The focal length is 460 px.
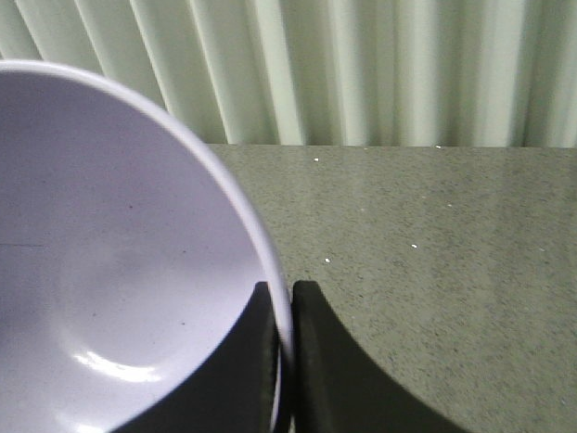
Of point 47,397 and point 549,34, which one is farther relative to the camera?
point 549,34

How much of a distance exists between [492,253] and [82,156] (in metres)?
0.57

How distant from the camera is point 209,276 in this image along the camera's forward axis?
16.3 cm

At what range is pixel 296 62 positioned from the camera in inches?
32.55

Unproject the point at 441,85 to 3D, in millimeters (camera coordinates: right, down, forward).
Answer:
(256, -220, 773)

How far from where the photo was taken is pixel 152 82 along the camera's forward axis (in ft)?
3.29

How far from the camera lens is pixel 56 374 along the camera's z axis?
16.7cm

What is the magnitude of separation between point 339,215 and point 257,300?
2.050ft

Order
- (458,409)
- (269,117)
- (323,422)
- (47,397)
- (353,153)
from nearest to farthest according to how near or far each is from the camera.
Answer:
(323,422) < (47,397) < (458,409) < (353,153) < (269,117)

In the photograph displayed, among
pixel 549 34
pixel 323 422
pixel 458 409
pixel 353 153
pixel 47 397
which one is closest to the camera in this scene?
pixel 323 422

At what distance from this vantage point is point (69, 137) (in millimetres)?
147

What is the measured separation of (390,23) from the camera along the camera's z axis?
753 millimetres

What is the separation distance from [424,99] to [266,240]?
2.459 ft

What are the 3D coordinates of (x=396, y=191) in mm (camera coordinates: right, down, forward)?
(175, -40, 747)

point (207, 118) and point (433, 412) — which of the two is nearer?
point (433, 412)

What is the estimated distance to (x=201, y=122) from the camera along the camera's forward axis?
1.01 meters

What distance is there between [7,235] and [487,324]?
1.622 ft

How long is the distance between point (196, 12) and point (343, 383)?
84.7cm

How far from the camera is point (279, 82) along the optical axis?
0.86m

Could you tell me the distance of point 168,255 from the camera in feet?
0.55

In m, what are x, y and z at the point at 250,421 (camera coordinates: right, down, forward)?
(-0.005, 0.027, 0.062)

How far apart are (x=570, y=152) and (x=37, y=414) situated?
0.82 metres

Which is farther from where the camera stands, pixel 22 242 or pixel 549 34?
pixel 549 34
